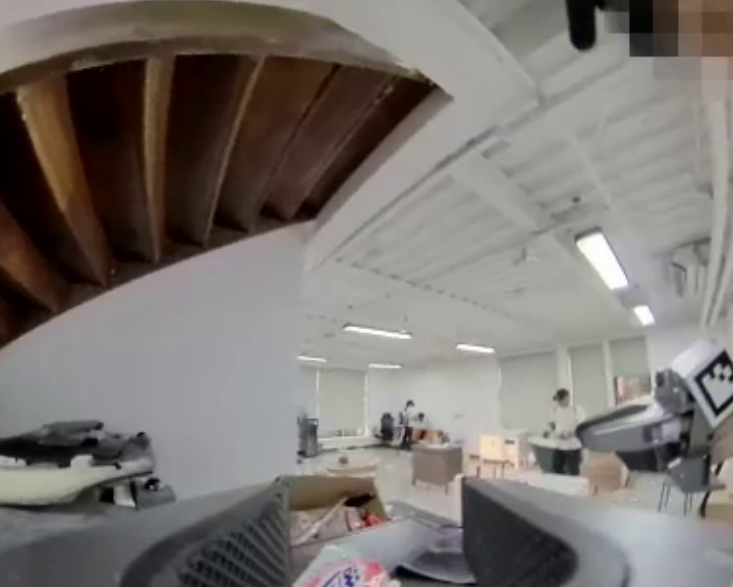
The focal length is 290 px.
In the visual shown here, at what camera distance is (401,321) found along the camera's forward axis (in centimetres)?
450.3

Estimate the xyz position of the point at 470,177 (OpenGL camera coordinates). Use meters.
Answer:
(0.536, 0.621, -1.488)

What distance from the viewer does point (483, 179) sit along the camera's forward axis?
1.510 meters

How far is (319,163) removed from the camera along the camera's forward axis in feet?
4.612

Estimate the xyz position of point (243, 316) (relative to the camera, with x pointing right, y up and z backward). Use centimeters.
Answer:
(-70.4, -11.6, -161.6)

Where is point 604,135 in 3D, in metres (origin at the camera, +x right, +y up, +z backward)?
(1.267, 0.900, -1.282)

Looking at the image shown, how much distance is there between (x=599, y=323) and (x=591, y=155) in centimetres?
388.9

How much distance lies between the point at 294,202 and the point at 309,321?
2.950 m

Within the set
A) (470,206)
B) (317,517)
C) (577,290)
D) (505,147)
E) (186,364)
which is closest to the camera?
(317,517)

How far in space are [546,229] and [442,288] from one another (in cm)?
156.2

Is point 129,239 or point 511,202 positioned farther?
point 511,202

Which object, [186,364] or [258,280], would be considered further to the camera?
[258,280]

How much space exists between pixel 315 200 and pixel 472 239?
1305mm

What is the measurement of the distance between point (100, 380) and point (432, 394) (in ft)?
19.733

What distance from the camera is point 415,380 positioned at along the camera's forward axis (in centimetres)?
615.7

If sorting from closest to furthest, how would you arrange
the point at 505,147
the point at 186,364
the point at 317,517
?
the point at 317,517 < the point at 186,364 < the point at 505,147

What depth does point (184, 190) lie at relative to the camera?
1.094 m

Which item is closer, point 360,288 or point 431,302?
point 360,288

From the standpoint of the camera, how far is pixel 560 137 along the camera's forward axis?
4.526 feet

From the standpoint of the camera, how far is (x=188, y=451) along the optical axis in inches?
48.33

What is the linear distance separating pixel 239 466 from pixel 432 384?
5.404m

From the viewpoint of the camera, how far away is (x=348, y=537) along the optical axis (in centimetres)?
69.9

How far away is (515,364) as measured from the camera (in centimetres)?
548.7
